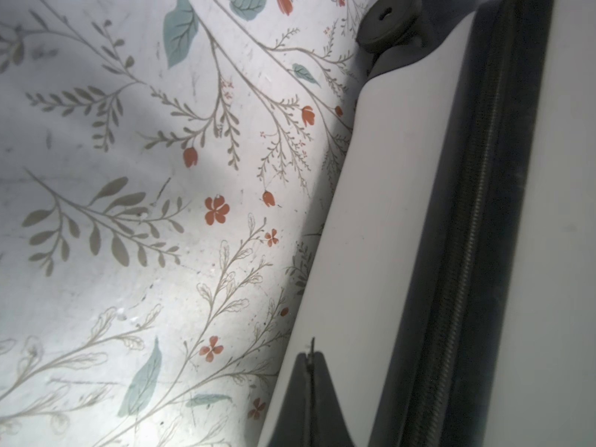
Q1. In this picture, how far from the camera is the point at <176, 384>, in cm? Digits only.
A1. 14.3

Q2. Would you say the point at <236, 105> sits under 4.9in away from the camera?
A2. no

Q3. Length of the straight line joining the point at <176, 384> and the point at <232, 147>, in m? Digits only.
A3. 0.133

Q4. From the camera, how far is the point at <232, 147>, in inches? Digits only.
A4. 6.3

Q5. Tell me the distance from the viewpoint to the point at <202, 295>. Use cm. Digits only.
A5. 15.1

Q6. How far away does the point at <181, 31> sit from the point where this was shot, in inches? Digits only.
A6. 5.4

